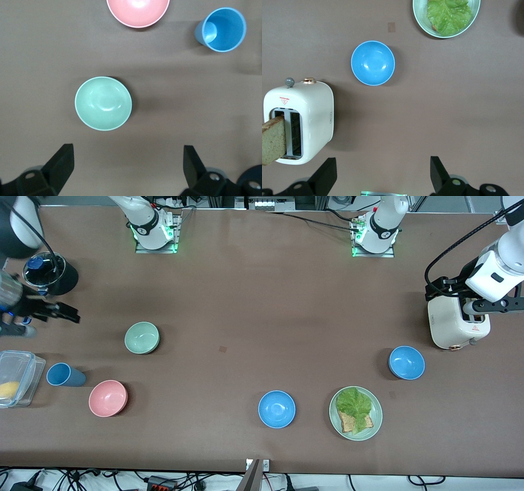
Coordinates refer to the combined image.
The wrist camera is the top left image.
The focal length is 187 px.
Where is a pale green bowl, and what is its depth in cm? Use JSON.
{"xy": [103, 103], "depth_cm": 49.1}
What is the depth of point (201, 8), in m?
0.446
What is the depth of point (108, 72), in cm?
48.2
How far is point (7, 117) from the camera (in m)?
0.504
